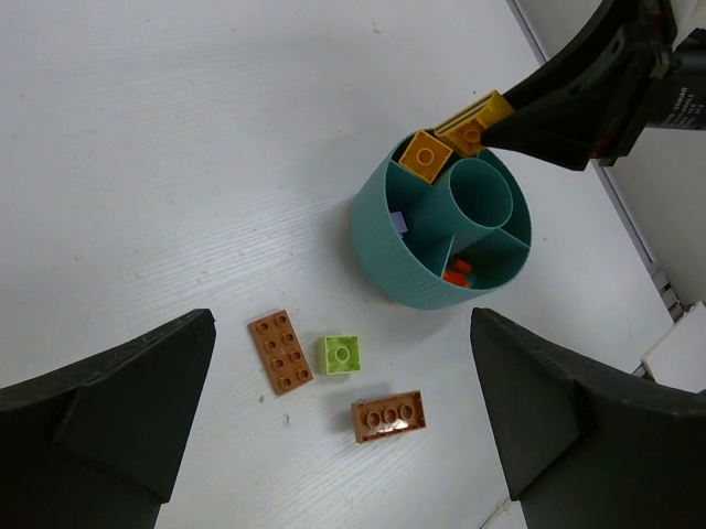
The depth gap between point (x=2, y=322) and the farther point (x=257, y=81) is 13.1 cm.
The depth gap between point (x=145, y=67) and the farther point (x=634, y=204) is 30.3 cm.
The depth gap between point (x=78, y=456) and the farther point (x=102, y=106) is 26.9 cm.
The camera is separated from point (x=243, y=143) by 39.4 cm.
